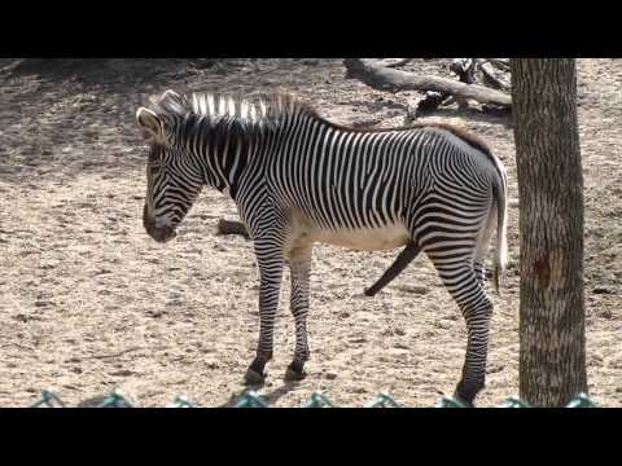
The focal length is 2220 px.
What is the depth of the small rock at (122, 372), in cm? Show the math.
Opposite edges: (109, 373), (135, 373)
True size ≈ 17.7 cm
Size in the image = 135 - 109 = 26 px
Distance = focal length * true size / size in the image = 2220 * 17.7 / 26 = 1511.3 cm
